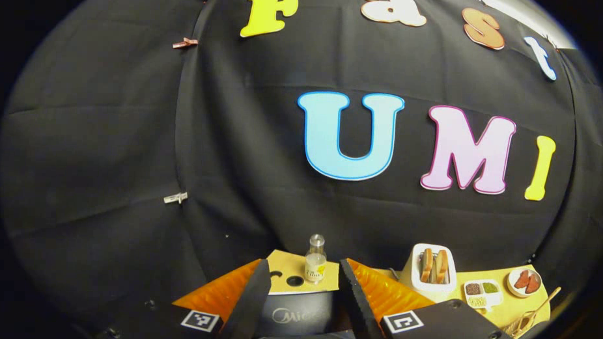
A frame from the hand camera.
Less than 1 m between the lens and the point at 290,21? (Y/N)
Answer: Y
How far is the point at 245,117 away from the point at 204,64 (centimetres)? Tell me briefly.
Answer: Between the point at 245,117 and the point at 204,64, the distance is 36.3 cm.
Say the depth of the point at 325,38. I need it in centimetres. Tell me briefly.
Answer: The estimated depth of the point at 325,38 from the camera is 57.5 cm.
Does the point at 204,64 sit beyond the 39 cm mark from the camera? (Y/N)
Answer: Y
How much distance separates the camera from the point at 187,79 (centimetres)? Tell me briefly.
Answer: The distance between the lens and the point at 187,79 is 70.6 cm.
